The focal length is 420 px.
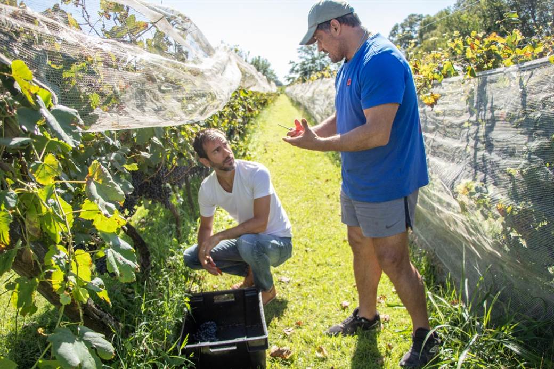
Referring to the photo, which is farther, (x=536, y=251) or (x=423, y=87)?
(x=423, y=87)

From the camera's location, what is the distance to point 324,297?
3.53m

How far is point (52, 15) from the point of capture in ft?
5.39

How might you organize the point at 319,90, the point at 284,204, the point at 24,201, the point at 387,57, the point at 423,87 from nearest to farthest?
the point at 24,201, the point at 387,57, the point at 423,87, the point at 284,204, the point at 319,90

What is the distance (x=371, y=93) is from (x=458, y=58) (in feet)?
7.12

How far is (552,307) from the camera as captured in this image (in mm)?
2188

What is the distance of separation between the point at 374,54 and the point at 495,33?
1.42m

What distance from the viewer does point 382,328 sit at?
2971mm

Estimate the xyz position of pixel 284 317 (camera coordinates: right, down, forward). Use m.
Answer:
(0.06, 1.03, 3.25)

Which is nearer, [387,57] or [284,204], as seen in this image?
[387,57]

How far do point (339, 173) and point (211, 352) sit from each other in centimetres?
544

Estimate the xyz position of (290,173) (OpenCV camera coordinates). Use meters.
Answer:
(0.25, -0.20, 7.74)

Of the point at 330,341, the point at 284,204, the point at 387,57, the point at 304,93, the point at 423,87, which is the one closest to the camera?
the point at 387,57

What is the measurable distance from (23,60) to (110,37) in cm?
67

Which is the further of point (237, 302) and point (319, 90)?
point (319, 90)

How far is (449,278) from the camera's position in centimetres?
326

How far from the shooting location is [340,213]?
18.3ft

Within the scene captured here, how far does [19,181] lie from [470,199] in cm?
259

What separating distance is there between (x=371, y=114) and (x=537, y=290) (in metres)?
1.33

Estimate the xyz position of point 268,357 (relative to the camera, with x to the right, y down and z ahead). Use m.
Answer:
(-0.05, 1.15, 2.79)

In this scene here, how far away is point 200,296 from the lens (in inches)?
118

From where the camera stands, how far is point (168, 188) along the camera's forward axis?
147 inches

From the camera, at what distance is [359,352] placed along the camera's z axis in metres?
2.78
